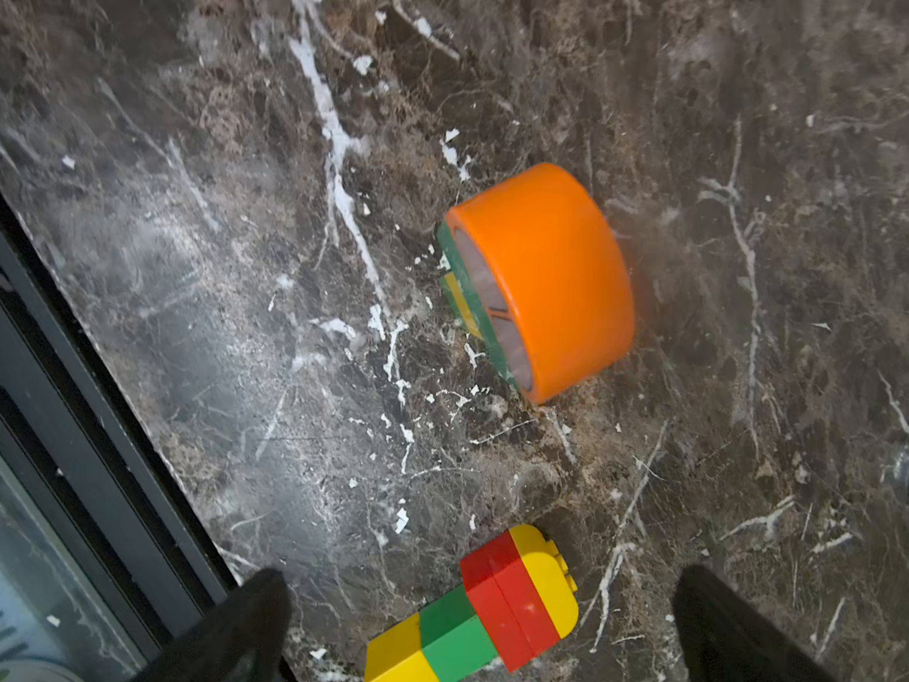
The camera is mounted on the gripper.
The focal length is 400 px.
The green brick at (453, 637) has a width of 1.5 inches.
